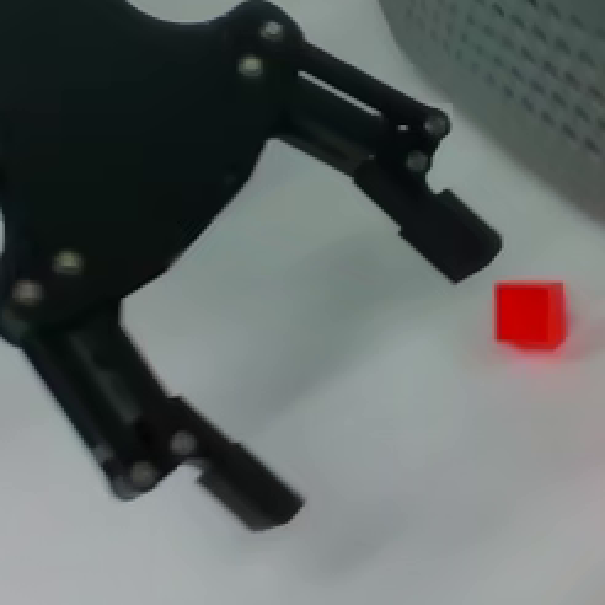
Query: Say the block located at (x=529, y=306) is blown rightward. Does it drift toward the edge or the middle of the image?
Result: the edge
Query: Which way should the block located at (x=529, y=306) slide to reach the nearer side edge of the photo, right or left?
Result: right
